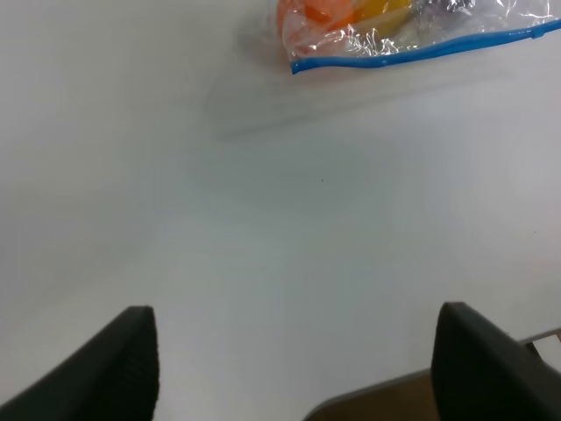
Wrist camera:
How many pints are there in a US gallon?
8 pints

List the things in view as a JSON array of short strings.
["clear plastic bag with a blue seal", "orange and yellow contents in the bag", "pale surface", "two dark gripper fingers", "brown area with a dark edge"]

Between the bag at (412,30) and point (529,199), which is at greater depth?
The bag at (412,30) lies farther out.

Camera-to-point (463,279) range? [centimeters]
I'd say 41.7 cm.

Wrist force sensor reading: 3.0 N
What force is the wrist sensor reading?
3.0 N

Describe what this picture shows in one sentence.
A pale, mostly bare surface is seen from above, with a clear plastic bag with a blue seal and orange and yellow contents at the top, two dark gripper fingers at the bottom, and something brown in the lower right corner.

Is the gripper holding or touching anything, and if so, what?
Nothing that can be seen

